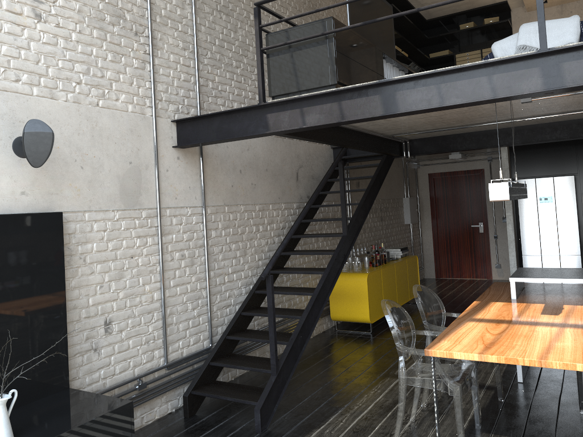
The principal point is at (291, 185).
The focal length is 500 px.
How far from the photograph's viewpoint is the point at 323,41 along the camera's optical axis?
150 inches

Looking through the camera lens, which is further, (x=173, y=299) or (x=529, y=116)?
(x=529, y=116)

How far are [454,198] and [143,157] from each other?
7.82 meters

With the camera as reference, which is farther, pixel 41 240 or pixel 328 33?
pixel 328 33

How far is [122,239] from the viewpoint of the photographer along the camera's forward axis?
3932 mm

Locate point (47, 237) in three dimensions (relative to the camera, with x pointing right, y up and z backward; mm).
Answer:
(-1594, -339, -3293)

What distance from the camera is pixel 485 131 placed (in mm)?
6230

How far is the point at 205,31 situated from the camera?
499 cm

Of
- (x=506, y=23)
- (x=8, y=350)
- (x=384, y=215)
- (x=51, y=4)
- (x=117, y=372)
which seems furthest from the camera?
(x=506, y=23)

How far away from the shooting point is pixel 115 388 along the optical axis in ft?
12.2

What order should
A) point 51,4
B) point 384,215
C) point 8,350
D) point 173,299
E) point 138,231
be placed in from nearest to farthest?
point 8,350
point 51,4
point 138,231
point 173,299
point 384,215

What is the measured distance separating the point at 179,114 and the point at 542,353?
3.40 m

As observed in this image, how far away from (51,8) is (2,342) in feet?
7.40

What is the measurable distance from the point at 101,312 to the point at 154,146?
1410mm

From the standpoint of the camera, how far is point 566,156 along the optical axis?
6796mm

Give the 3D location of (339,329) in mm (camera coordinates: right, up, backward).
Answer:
(632, -1908, -6701)

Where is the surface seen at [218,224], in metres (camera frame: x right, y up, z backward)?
(-0.72, -0.38, -4.96)

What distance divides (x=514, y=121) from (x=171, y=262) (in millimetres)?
3838

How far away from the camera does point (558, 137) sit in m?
5.83

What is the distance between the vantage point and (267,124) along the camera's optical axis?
4.03 m

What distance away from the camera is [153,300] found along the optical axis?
4.17m

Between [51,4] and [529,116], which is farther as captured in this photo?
[529,116]

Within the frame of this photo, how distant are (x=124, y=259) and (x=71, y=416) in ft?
4.30
